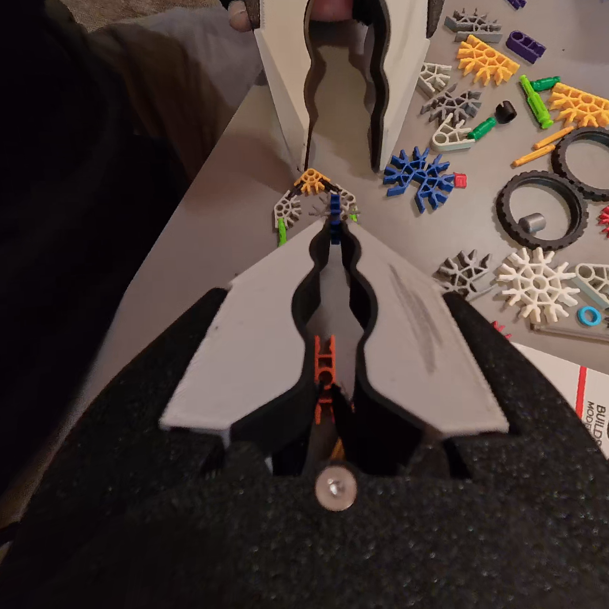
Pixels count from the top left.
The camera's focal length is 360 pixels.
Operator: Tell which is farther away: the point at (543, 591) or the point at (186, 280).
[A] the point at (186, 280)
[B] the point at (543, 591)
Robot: A
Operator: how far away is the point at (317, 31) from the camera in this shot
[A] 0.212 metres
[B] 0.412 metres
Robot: A
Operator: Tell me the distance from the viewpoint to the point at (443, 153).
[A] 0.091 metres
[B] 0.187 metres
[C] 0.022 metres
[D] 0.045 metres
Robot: B
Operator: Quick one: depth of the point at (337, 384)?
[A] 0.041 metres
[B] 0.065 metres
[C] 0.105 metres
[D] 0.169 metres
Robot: D
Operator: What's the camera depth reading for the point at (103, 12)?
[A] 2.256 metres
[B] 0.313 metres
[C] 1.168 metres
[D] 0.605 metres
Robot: C
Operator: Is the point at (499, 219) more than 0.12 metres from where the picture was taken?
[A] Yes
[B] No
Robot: A
